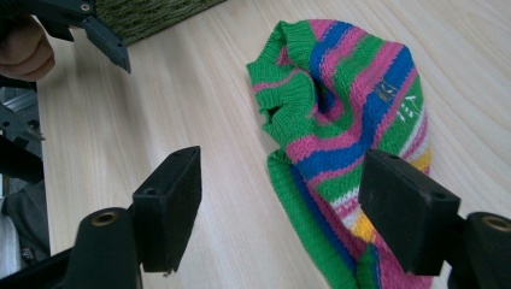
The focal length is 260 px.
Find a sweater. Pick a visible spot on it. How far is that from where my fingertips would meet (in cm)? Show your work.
Where the fingertips would meet: pixel (275, 159), depth ≈ 11.2 cm
Sweater: pixel (350, 131), depth ≈ 18.0 cm
Forward = object depth − fingertip depth = 18.0 − 11.2 = 6.8 cm
Right of the fingertips ≈ 5.6 cm
Down from the fingertips ≈ -1.5 cm
Straight-line distance = √(forward² + right² + down²) = √(6.8² + 5.6² + (-1.5)²) = 8.9 cm
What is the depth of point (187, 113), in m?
0.249
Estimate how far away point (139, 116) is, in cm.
25.9
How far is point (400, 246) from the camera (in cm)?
7.6
